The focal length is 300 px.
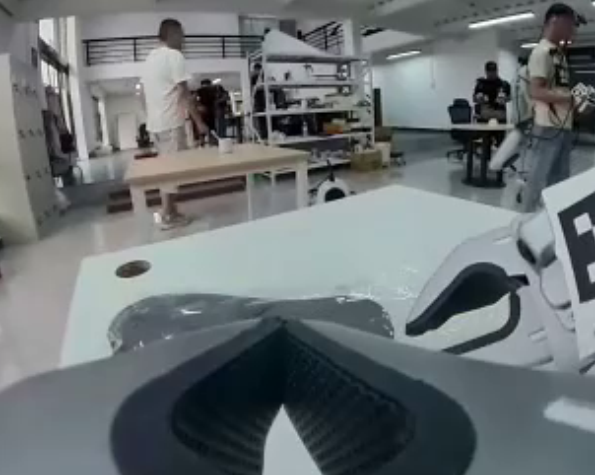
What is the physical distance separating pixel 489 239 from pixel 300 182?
1.560 meters

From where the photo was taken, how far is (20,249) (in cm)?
225.1

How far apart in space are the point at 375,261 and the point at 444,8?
19.885 ft

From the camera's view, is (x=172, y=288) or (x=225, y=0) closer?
(x=172, y=288)

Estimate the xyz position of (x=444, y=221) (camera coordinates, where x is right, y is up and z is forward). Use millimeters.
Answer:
(303, 25, 588)

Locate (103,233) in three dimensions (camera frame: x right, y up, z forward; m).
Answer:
(-1.945, -0.024, 2.670)

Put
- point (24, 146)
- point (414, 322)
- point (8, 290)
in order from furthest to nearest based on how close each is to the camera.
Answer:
point (24, 146)
point (8, 290)
point (414, 322)

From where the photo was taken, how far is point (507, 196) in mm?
3141

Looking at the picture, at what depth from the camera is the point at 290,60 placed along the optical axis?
12.835 ft

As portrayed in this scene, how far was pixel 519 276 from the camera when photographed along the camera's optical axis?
0.187 meters

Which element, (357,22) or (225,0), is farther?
(357,22)

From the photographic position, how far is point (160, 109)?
2.153 m

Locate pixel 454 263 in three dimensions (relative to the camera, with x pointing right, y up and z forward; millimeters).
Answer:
(127, -24, 232)

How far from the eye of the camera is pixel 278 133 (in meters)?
4.149

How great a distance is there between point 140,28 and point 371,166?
5004 mm

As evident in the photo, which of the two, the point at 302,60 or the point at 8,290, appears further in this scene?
the point at 302,60

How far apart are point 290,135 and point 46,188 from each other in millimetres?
3428

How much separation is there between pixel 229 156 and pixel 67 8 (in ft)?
11.889

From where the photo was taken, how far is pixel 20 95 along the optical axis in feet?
6.641

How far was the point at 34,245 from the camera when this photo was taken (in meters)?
2.336

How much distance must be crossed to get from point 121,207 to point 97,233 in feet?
2.620

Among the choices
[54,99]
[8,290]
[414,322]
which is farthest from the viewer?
[54,99]

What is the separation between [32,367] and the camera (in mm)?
1136
